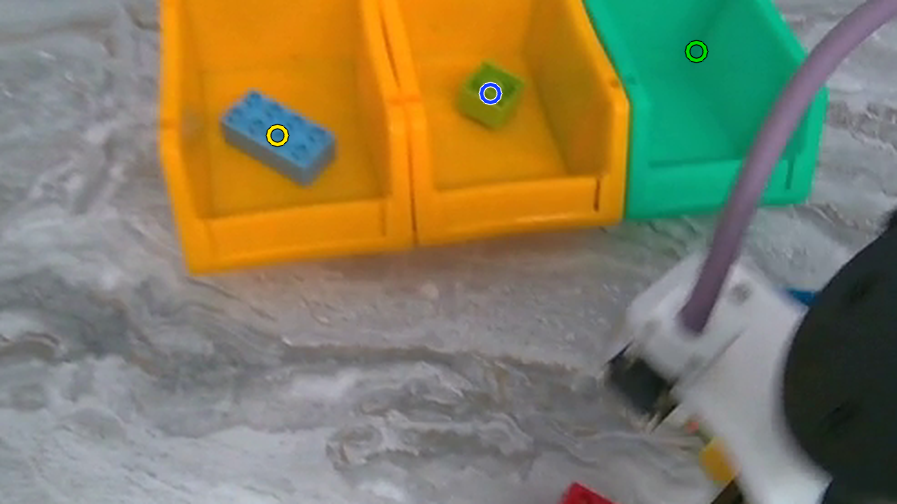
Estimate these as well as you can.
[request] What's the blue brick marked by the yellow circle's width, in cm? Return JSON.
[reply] {"value_cm": 3.7}
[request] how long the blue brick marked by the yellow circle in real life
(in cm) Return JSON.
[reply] {"value_cm": 6.8}
